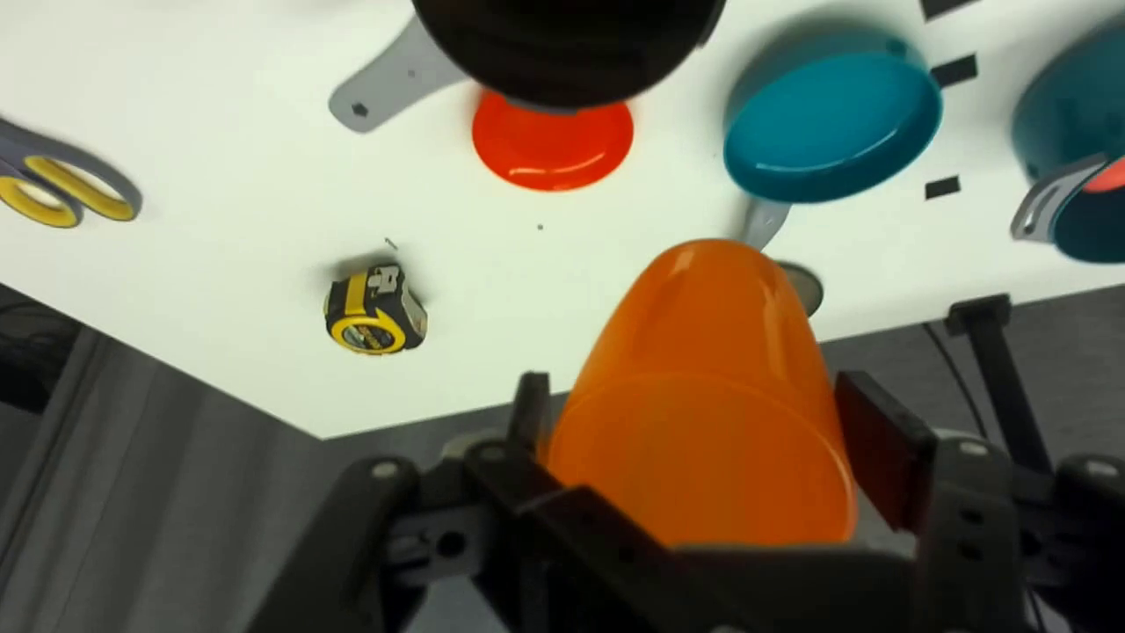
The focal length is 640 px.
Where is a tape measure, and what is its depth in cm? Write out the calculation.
Pixel: (377, 309)
Opposite edges: (356, 275), (390, 353)
Apparent size = √((390 − 356)² + (353 − 275)²) = 85 px
Real size ≈ 7.1 cm
Distance from the camera = focal length × real size / apparent size = 640 × 7.1 / 85 = 53.5 cm
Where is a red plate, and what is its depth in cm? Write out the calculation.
Pixel: (551, 146)
Opposite edges: (471, 136), (628, 151)
Apparent size = √((628 − 471)² + (151 − 136)²) = 158 px
Real size ≈ 9.7 cm
Distance from the camera = focal length × real size / apparent size = 640 × 9.7 / 158 = 39.3 cm
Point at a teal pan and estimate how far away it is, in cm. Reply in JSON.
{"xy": [831, 122], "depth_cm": 38.3}
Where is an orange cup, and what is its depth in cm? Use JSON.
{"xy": [703, 308], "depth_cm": 15.9}
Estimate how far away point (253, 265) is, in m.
0.528
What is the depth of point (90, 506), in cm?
156.6
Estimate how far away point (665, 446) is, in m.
0.194
